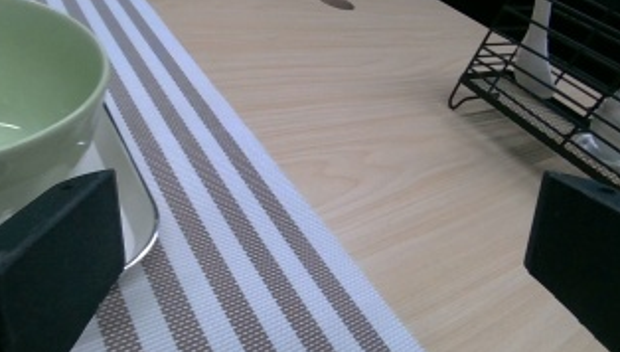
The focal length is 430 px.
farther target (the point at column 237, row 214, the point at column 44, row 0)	point at column 44, row 0
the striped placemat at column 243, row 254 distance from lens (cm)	19.9
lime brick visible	False
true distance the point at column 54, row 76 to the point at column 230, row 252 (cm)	11.3
